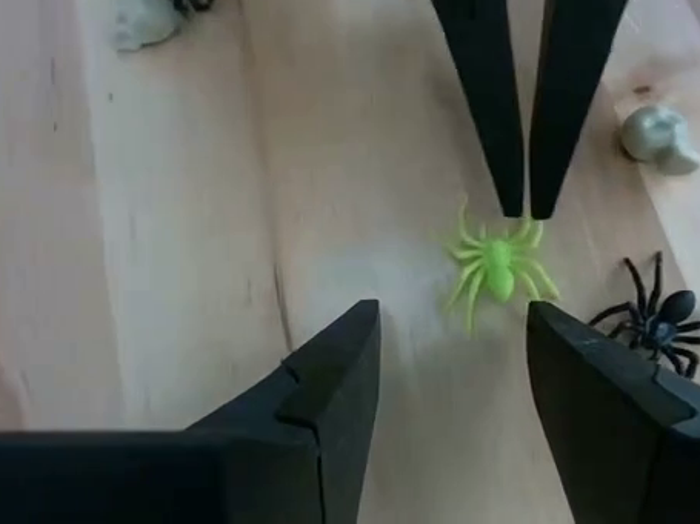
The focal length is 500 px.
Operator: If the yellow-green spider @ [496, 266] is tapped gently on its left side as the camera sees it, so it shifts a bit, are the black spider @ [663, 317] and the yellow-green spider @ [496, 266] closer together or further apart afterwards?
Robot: closer together
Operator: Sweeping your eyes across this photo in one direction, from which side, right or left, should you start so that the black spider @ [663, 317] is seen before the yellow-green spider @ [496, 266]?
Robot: right
